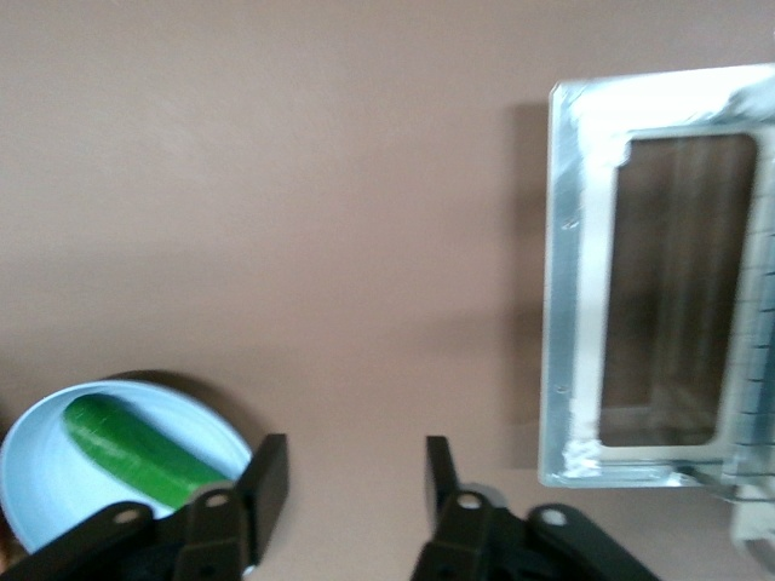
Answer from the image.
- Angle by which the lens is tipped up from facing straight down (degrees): 16 degrees
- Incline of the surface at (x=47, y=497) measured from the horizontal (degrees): 24 degrees
